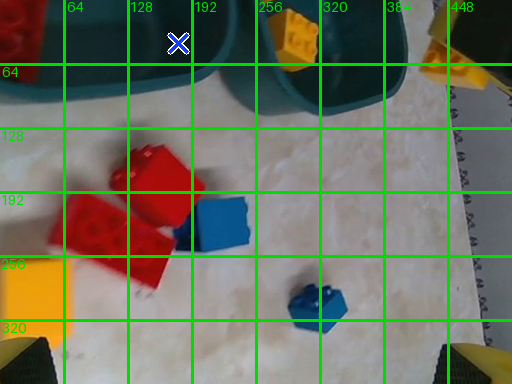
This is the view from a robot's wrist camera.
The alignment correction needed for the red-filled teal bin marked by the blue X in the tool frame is 1.6 inches to the left and 1.0 inches up.
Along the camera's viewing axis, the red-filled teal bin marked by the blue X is 11.7 inches out.
